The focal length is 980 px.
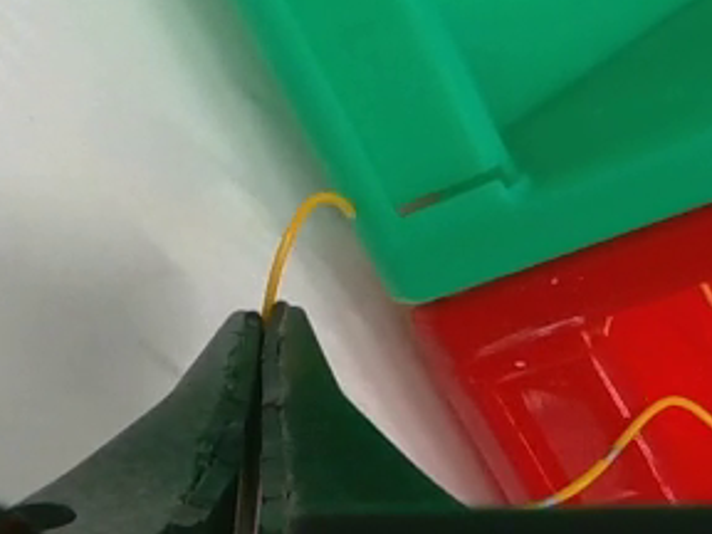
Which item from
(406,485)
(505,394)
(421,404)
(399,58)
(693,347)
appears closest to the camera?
(406,485)

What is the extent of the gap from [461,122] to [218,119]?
0.051m

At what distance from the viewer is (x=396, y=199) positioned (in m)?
0.159

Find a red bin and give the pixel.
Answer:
[616,372]

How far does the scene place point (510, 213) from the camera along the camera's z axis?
154 millimetres

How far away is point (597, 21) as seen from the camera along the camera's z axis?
21.4cm

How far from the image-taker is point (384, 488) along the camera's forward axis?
0.270ft

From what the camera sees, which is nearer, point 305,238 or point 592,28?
point 305,238

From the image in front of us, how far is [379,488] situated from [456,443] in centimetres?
12.4

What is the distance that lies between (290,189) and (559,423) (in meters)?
0.065

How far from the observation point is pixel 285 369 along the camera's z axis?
0.114 meters

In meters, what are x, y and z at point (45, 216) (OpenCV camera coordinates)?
(-0.054, -0.009, 0.166)

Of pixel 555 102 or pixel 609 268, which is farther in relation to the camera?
pixel 555 102

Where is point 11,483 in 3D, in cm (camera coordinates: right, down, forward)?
(-5.8, 3.6, 16.4)

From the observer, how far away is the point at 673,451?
0.215 metres

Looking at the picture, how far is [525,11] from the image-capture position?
20.5 cm

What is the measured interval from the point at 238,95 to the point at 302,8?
36 mm

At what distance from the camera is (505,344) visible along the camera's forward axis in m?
0.166
